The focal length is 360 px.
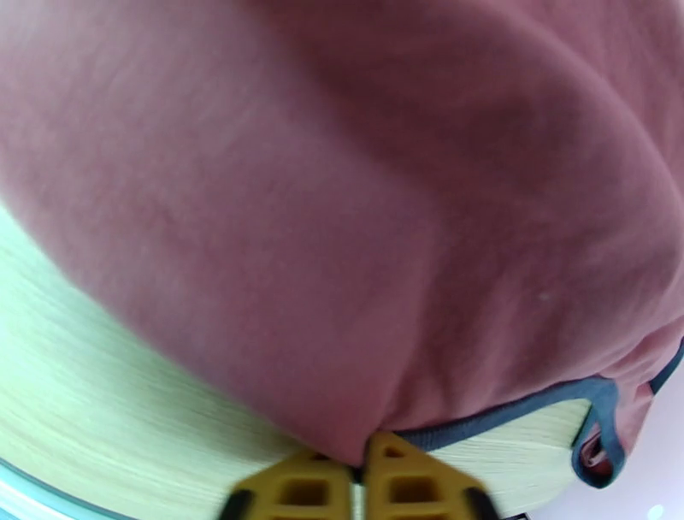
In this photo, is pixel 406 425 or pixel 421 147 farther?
pixel 406 425

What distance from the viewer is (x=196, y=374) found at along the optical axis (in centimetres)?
6.6

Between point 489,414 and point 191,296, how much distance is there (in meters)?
0.100

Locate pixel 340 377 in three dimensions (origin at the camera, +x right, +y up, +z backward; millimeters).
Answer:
(-3, -24, -79)

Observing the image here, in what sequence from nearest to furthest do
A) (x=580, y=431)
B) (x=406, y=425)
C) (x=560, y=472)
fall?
(x=406, y=425), (x=580, y=431), (x=560, y=472)

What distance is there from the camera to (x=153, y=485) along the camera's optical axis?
82mm

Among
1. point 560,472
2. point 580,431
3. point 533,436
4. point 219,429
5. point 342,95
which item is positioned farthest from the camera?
point 560,472

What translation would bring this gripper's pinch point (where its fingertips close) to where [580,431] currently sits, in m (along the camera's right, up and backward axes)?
(0.148, -0.058, -0.091)

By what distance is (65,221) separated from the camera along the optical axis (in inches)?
1.76

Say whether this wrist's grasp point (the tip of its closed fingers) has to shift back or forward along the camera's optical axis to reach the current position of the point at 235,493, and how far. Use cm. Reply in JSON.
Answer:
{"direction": "back", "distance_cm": 3.1}

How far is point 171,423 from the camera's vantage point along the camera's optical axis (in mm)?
71

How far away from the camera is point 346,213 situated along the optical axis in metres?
0.065

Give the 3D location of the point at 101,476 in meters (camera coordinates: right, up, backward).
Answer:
(-0.080, -0.065, -0.075)

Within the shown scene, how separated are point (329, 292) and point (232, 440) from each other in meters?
0.047

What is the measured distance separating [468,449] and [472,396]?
0.142 ft

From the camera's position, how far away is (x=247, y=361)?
0.224ft

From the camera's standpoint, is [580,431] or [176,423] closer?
[176,423]

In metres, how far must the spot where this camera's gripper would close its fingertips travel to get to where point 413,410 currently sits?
0.018

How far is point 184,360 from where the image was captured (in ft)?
0.207

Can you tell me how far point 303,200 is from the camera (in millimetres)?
61

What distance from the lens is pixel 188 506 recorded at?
3.65 inches

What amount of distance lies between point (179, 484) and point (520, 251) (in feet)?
0.388

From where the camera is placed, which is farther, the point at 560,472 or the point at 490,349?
the point at 560,472

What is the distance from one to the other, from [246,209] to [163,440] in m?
0.063

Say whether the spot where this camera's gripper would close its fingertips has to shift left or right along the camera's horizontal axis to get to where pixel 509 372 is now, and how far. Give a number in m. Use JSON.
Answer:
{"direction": "right", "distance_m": 0.046}

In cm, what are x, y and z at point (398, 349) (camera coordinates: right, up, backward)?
(1.1, -1.9, -8.3)

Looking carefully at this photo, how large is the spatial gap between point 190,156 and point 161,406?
5.4 centimetres
